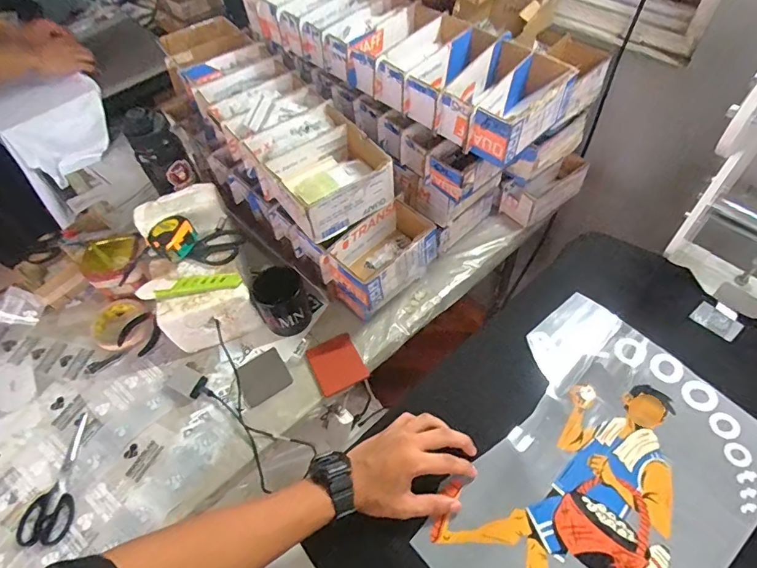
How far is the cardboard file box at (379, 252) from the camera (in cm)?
70.7
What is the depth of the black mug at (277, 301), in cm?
75.1
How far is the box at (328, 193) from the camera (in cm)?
70.6
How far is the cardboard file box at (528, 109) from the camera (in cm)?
62.8
